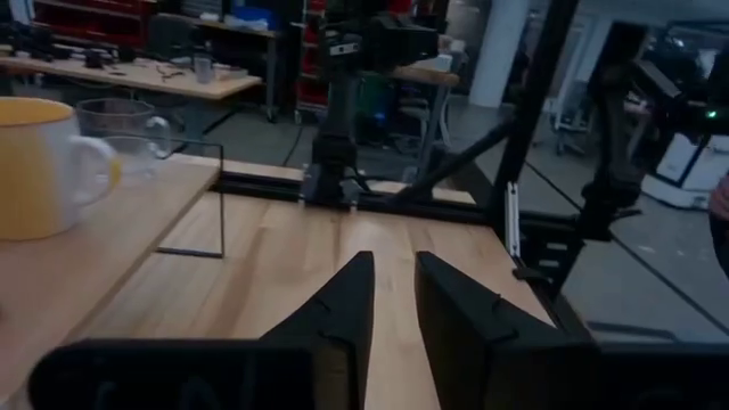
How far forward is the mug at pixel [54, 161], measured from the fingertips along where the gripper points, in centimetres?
Around 19.0 centimetres
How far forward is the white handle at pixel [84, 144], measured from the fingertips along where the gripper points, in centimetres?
Around 20.7 centimetres
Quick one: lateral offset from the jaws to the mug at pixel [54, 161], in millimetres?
Left by 261 millimetres
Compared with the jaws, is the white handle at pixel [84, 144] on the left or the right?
Left
